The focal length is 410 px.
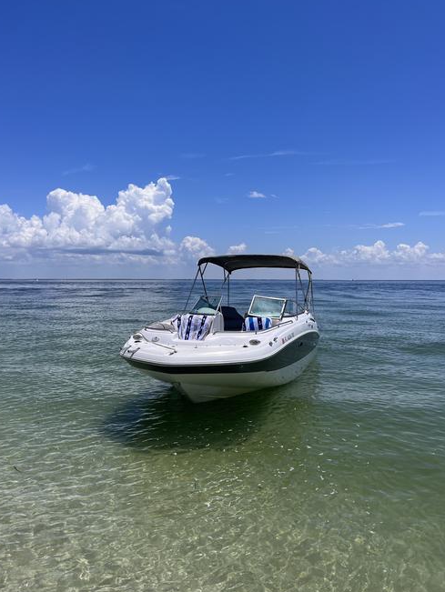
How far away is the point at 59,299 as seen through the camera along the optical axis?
169 feet

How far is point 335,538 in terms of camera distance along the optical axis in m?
5.08

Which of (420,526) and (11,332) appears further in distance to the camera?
(11,332)

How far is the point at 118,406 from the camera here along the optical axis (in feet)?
32.4

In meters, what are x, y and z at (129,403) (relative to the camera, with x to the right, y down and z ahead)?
(-2.30, 2.67, 10.20)

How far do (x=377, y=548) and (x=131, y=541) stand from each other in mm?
2925

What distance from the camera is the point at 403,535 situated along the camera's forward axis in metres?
5.17

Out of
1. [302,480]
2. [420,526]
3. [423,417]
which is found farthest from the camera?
[423,417]

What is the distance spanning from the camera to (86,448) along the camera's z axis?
7.51 m

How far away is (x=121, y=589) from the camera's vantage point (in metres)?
4.27

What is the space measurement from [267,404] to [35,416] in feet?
17.4

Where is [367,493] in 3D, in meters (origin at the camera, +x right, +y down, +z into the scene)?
(2.13, 2.91, 6.11)

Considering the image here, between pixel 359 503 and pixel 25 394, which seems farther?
pixel 25 394

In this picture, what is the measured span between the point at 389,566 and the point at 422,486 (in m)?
2.06

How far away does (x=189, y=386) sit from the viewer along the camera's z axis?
8.55 m

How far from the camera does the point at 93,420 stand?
8.94m

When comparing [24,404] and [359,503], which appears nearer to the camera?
[359,503]

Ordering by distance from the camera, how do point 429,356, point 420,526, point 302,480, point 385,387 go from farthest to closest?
point 429,356
point 385,387
point 302,480
point 420,526

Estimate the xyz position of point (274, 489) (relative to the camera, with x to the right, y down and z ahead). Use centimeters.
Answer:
(77, 291, 619)

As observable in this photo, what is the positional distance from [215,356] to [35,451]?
3.64 meters

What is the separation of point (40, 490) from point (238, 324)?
6974 mm

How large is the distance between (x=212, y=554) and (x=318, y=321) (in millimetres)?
23832
